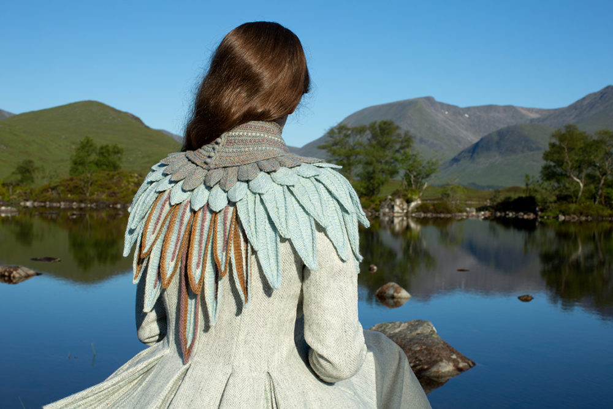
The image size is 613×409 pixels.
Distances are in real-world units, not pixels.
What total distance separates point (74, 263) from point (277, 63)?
35.4ft

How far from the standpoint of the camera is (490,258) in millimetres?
13680

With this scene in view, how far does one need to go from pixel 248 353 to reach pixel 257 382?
77 millimetres

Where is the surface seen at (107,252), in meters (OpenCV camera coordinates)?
(-4.82, 1.17, 12.31)

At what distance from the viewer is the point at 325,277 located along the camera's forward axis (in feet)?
4.17

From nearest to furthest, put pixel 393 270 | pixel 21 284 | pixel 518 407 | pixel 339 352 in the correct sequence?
pixel 339 352 → pixel 518 407 → pixel 21 284 → pixel 393 270

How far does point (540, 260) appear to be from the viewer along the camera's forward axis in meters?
13.3

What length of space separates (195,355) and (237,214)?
0.42 metres

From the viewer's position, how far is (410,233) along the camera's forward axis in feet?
66.1

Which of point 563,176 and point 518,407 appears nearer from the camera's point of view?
point 518,407

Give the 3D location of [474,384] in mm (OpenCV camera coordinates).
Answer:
(1604, 1717, 4844)

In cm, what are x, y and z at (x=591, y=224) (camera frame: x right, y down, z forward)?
(1691, 116, 3012)

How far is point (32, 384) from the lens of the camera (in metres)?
4.59

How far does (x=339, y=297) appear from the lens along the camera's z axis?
1.28 m

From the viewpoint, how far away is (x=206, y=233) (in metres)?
1.34

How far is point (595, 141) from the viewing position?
4094 cm

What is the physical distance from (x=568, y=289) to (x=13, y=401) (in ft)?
29.7

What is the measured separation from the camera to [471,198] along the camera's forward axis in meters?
60.2

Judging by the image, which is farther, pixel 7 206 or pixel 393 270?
pixel 7 206

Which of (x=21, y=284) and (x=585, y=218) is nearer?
(x=21, y=284)

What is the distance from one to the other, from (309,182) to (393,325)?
15.0 ft

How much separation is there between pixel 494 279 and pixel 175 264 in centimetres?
1025

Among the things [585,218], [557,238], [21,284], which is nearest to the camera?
[21,284]
